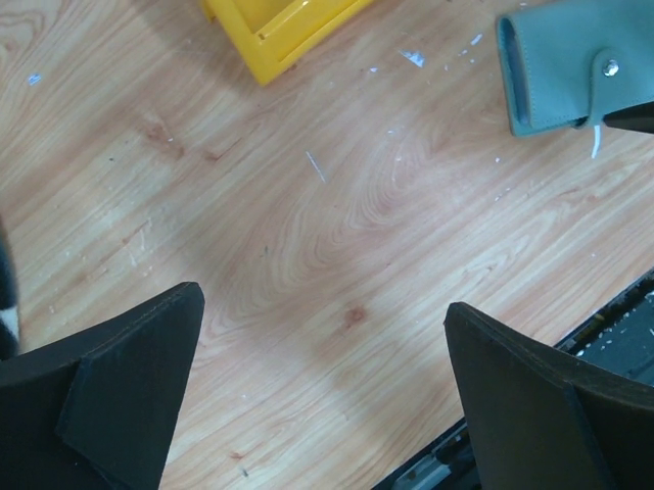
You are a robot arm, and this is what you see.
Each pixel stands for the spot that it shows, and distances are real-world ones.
Question: Distance, the point at <465, 32> to the point at <410, 351>?
Answer: Roughly 21.6 cm in a straight line.

Question: The point at <527, 197> to the point at <606, 366>, how far?
Answer: It's about 14.8 cm.

Question: Estimate how far the point at <326, 259> lies from the point at <475, 212> in the physical scene.
Answer: My estimate is 10.7 cm.

Question: distance camera the point at <527, 197>
Answer: 30.6 cm or so.

Question: I'm checking: the point at <475, 212> further than 48 cm from the camera?
Answer: no

